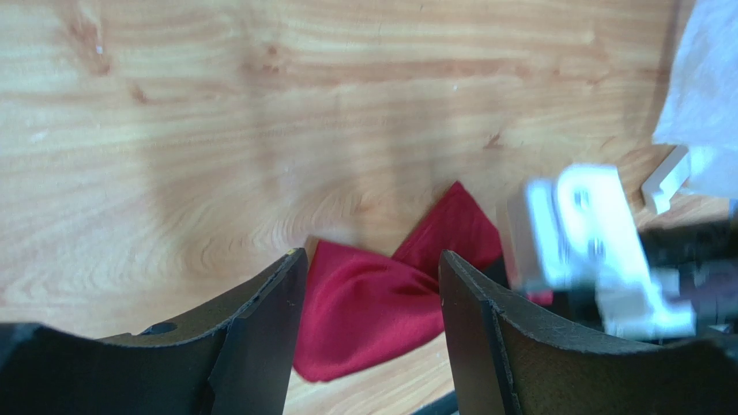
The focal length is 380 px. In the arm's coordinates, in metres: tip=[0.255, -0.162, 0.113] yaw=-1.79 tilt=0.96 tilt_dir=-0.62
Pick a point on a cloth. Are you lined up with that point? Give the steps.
Cloth: at (698, 121)
Going straight down, the gripper lands at: (293, 237)
Gap right in the image ≈ 0.428 m
Gap up in the image ≈ 0.114 m
Image right, in the arm's axes = (cos(yaw), sin(yaw)) = (cos(-1.79), sin(-1.79)) = (-0.217, -0.976)
Image up, in the arm's axes = (-sin(yaw), cos(yaw)) = (0.976, -0.217)
Move = gap right × image right + gap up × image up = 0.428 × (-0.217, -0.976) + 0.114 × (0.976, -0.217) = (0.018, -0.442) m
Target = tip + move = (0.255, -0.162) + (0.018, -0.442) = (0.273, -0.604) m
Length of the move = √(0.018² + (-0.442)²) = 0.442 m
Lined up (within 0.02 m)? 0.442 ≥ 0.02, so no
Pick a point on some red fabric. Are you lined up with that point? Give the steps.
Red fabric: at (372, 317)
Going straight down, the gripper lands at: (293, 237)
Gap right in the image ≈ 0.055 m
Gap up in the image ≈ -0.059 m
Image right, in the arm's axes = (cos(yaw), sin(yaw)) = (cos(-1.79), sin(-1.79)) = (-0.217, -0.976)
Image up, in the arm's axes = (-sin(yaw), cos(yaw)) = (0.976, -0.217)
Move = gap right × image right + gap up × image up = 0.055 × (-0.217, -0.976) + (-0.059) × (0.976, -0.217) = (-0.070, -0.041) m
Target = tip + move = (0.255, -0.162) + (-0.070, -0.041) = (0.185, -0.203) m
Length of the move = √((-0.070)² + (-0.041)²) = 0.081 m
Lined up (within 0.02 m)? 0.081 ≥ 0.02, so no
